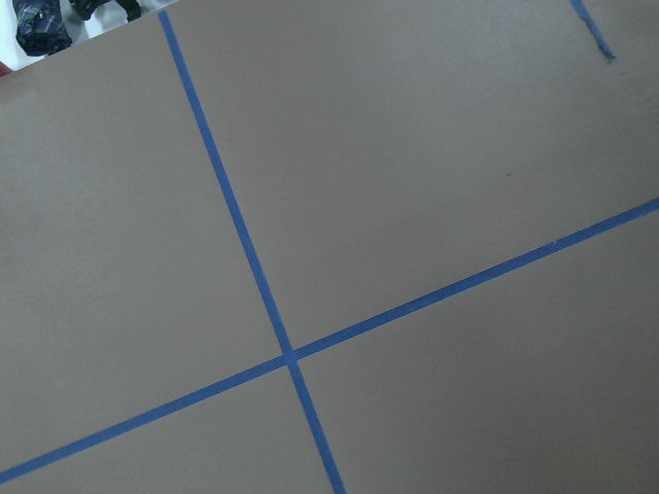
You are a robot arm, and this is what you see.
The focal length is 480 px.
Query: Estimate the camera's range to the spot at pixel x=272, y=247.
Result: 46.8 centimetres
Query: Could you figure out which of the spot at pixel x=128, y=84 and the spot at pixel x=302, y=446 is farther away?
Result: The spot at pixel x=128, y=84
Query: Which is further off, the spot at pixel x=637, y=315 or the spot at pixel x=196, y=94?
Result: The spot at pixel x=196, y=94
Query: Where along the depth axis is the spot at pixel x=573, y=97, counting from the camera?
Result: 47.3 centimetres
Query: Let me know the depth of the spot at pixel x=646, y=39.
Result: 47.8 centimetres
